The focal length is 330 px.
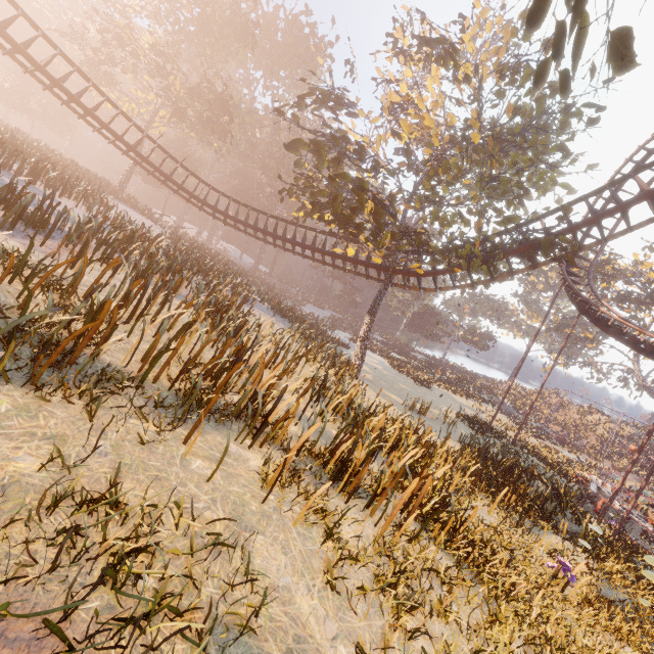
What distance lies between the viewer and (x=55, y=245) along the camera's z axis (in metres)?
8.42

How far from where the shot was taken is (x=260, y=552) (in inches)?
142

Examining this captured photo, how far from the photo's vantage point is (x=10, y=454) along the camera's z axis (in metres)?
2.86

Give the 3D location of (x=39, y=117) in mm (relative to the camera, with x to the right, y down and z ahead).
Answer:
(-42225, -30825, 48000)

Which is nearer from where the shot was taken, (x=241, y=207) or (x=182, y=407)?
(x=182, y=407)

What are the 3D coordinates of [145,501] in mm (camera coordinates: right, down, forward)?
(-1653, 1588, 2980)

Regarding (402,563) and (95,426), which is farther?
(402,563)

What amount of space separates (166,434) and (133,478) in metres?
1.02

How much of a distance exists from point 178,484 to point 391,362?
34.4 metres

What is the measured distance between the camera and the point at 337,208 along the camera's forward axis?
52.3 ft

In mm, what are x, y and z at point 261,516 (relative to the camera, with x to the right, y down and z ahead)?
(-835, 2403, 4145)

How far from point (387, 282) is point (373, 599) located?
17.4 meters

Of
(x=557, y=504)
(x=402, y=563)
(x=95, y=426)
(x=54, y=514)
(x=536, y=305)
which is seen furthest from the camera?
(x=536, y=305)

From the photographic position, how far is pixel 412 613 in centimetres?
391

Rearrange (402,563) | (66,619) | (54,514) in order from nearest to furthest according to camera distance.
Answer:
(66,619) → (54,514) → (402,563)

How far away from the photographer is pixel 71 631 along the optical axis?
2062 mm

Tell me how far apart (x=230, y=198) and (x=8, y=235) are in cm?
1988

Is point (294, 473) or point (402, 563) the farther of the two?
point (294, 473)

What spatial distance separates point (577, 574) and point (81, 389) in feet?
45.7

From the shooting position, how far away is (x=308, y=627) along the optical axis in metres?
3.12

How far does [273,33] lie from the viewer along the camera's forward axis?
48.2 meters

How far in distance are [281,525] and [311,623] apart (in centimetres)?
118

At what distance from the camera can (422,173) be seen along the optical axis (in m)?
16.7
